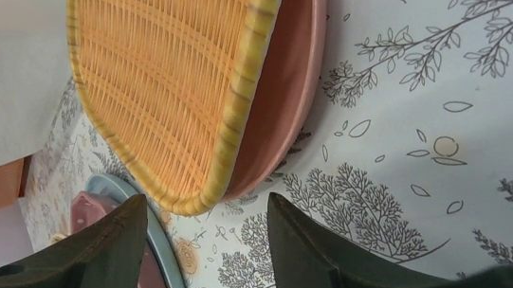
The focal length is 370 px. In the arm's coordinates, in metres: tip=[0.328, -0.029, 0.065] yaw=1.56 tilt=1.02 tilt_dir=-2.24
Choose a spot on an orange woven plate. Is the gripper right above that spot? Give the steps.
Orange woven plate: pixel (174, 1)
Where the gripper would land: (296, 172)
Offset right in the image: about -0.075 m
Offset up in the image: about 0.080 m
Image right, in the arm's axes = (cos(yaw), sin(yaw)) = (cos(1.56), sin(1.56)) = (0.011, 1.000)
Image up, in the arm's axes = (-sin(yaw), cos(yaw)) = (-1.000, 0.011)
Move = offset right * image right + offset up * image up = -0.075 * (0.011, 1.000) + 0.080 * (-1.000, 0.011) = (-0.081, -0.074) m
Target = tip + move = (0.328, -0.029) + (-0.081, -0.074) = (0.247, -0.103) m
Length of the move = sqrt((-0.081)^2 + (-0.074)^2) = 0.110 m
Lined up (within 0.02 m)? 0.110 >= 0.02, so no
